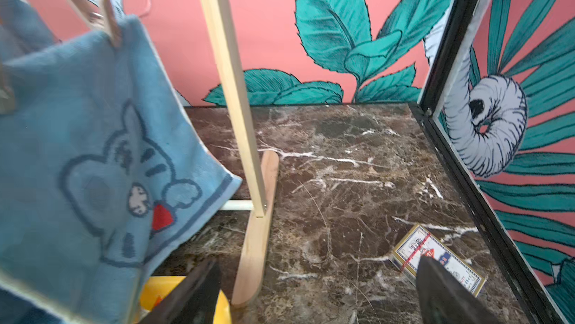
Looking down the gripper's axis, the fingertips are behind the small printed box at (419, 244) by 145 mm.
To line up with the small printed box at (419, 244), the gripper must shift right.
